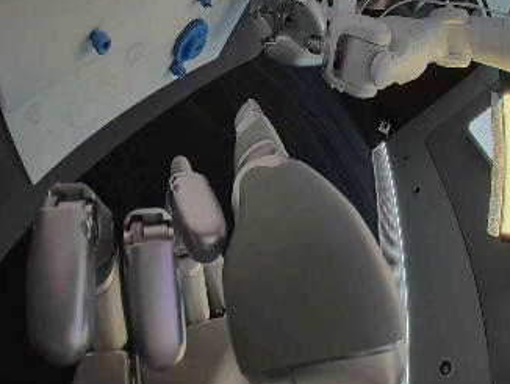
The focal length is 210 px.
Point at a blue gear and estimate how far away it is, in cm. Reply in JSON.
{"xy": [193, 39], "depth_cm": 25.9}
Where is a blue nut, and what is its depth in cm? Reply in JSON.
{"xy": [100, 43], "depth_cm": 11.8}
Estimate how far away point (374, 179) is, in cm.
215.3
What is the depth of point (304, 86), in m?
1.822
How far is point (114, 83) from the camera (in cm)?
20.3
